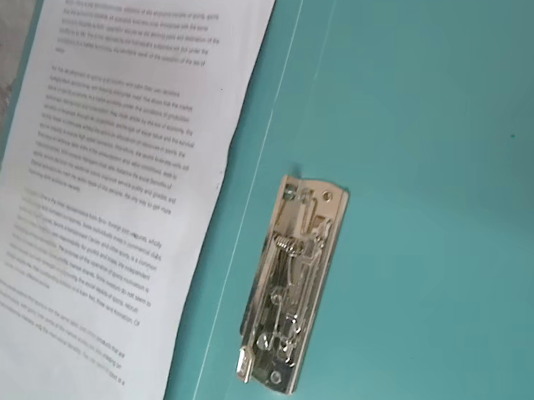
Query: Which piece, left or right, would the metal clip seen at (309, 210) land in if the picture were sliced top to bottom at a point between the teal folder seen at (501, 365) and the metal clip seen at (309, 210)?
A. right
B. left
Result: B
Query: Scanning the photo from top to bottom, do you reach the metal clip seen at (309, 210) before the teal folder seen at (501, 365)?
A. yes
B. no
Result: A
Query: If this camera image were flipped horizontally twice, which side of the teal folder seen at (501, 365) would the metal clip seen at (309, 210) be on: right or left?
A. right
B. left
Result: B
